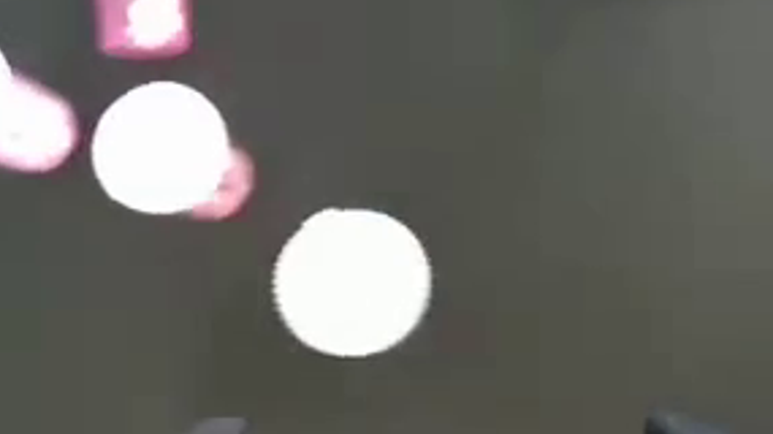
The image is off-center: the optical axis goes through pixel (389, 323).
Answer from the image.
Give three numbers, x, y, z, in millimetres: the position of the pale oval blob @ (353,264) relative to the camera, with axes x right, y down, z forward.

(-7, -12, 189)

